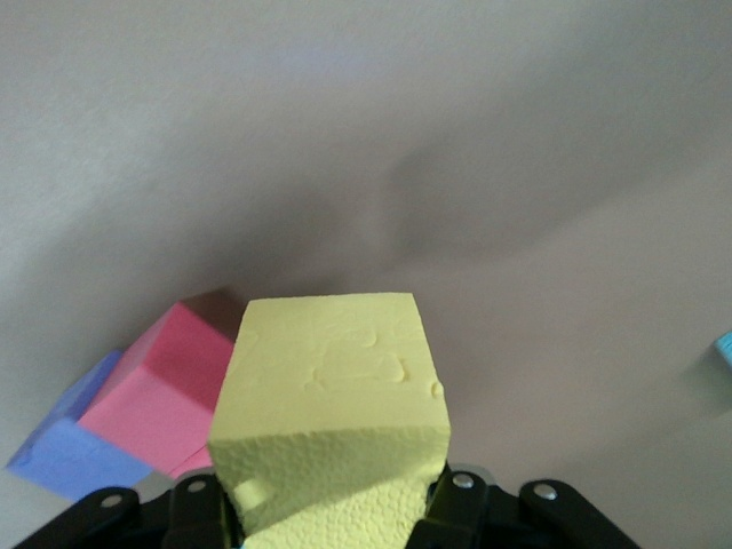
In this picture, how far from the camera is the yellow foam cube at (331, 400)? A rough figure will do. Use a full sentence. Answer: From the viewpoint of this photo, the yellow foam cube at (331, 400) is 12 centimetres away.
